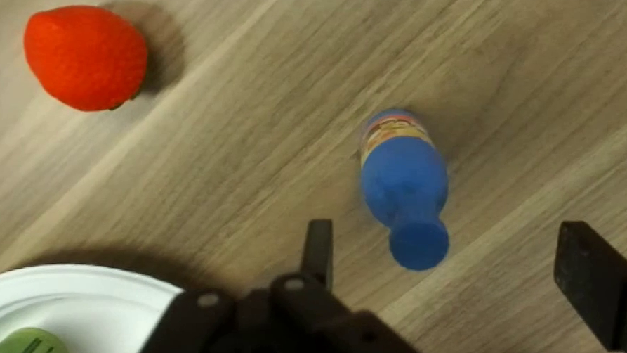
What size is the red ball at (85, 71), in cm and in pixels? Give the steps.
Physical span ~ 4.2 cm
Edges: (85, 5), (85, 111)
Apparent span = 111 - 5 = 106 px
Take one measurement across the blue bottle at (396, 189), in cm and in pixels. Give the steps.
Physical span ~ 3.1 cm
Edges: (361, 191), (448, 188)
Apparent span = sqrt((448 - 361)**2 + (191 - 188)**2) = 87 px
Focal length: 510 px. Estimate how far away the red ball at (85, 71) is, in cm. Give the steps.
Distance from the camera = focal length * physical span / apparent span = 510 * 4.2 / 106 = 20.2 cm
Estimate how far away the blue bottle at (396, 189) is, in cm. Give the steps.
Distance from the camera = focal length * physical span / apparent span = 510 * 3.1 / 87 = 18.2 cm
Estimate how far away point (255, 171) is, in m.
0.256
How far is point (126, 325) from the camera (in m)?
0.282
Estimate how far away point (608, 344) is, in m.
0.134
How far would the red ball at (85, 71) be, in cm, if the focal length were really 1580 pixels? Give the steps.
Distance from the camera = focal length * physical span / apparent span = 1580 * 4.2 / 106 = 62.6 cm
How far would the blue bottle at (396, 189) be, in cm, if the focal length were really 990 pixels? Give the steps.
Distance from the camera = focal length * physical span / apparent span = 990 * 3.1 / 87 = 35.3 cm
